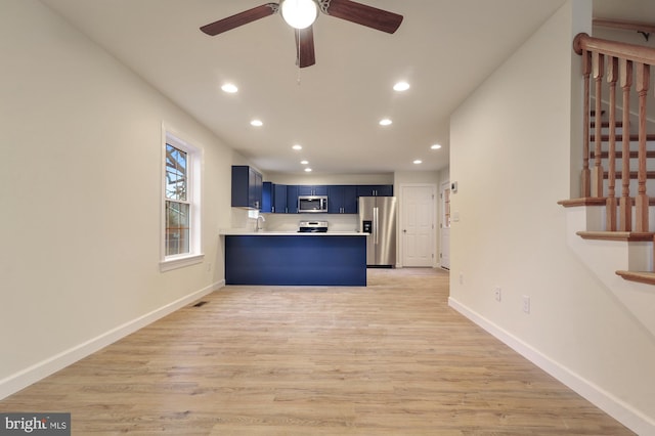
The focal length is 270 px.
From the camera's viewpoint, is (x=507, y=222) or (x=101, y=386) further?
(x=507, y=222)

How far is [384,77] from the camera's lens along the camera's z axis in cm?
252

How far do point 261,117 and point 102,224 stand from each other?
2083mm

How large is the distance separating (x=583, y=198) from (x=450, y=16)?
141 cm

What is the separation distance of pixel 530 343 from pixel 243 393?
2031 mm

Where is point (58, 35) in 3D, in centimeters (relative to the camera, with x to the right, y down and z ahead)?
(-182, -124, 184)

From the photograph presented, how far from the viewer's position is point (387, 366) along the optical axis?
74.7 inches

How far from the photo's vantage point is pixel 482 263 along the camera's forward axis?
2.62m

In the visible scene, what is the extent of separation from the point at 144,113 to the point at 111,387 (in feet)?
7.65

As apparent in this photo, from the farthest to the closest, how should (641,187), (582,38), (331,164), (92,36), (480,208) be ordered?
(331,164), (480,208), (92,36), (582,38), (641,187)

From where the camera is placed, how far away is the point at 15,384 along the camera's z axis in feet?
5.17

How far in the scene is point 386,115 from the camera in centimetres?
338

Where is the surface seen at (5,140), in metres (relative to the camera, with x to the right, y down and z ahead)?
(-1.84, -0.44, 1.55)

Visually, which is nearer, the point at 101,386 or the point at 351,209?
the point at 101,386

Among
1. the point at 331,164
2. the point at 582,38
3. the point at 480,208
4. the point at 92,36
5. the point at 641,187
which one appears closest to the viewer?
the point at 641,187

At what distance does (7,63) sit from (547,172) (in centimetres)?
340

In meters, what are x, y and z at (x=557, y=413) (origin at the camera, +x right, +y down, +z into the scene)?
(1.21, 1.04, 1.43)

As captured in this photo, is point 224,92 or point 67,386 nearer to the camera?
point 67,386

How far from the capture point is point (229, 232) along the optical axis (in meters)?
4.44

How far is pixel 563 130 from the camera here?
1.72 meters

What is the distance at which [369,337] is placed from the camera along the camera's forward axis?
2.40 meters

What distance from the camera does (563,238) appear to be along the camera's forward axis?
171 centimetres

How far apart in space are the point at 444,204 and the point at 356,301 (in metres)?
4.01
